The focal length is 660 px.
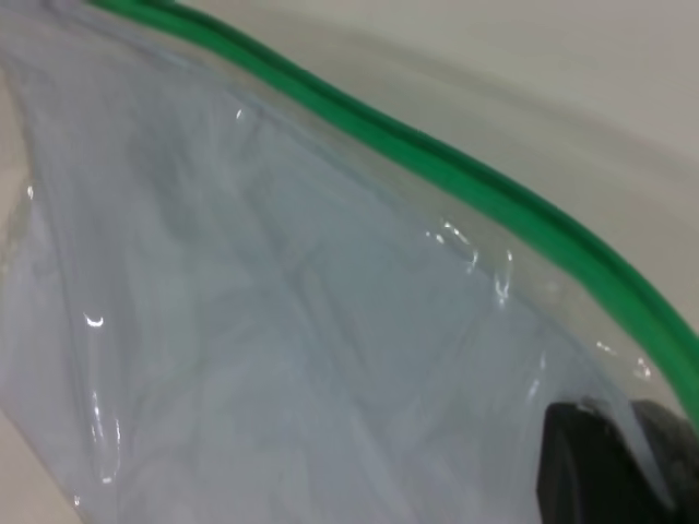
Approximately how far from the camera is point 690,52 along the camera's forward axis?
255 millimetres

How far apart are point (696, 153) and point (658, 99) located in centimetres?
2.6

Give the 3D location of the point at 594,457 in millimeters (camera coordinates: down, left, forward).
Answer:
(29, -38, 102)

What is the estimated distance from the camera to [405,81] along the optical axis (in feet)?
0.957

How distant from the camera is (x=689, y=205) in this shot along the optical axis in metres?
0.234

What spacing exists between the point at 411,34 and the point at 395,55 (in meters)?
0.012

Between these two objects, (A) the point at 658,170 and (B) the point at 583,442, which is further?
(A) the point at 658,170

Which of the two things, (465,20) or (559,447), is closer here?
(559,447)

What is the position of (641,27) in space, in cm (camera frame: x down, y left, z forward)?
(-9.5, -11.8, 26.5)

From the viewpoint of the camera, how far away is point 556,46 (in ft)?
0.900

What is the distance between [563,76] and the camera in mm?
268

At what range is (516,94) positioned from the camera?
0.272 meters

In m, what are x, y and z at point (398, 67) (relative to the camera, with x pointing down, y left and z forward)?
(-0.089, -0.024, 0.296)

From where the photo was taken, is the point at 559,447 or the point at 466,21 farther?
the point at 466,21

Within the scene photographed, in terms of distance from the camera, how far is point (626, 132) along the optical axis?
251mm

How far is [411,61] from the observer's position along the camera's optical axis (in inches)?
11.59

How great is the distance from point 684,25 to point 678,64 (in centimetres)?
1.8

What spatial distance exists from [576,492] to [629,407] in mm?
135

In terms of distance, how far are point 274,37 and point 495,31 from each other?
106 millimetres

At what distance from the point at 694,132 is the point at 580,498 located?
0.639 feet

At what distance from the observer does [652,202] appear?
0.239 metres
